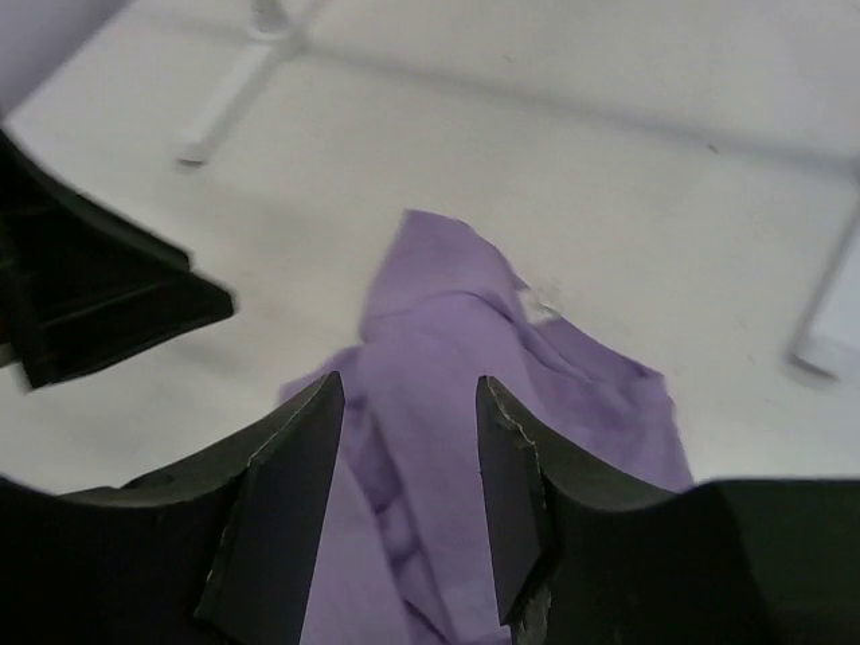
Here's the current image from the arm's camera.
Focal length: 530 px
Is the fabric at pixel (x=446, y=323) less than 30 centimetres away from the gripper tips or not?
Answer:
yep
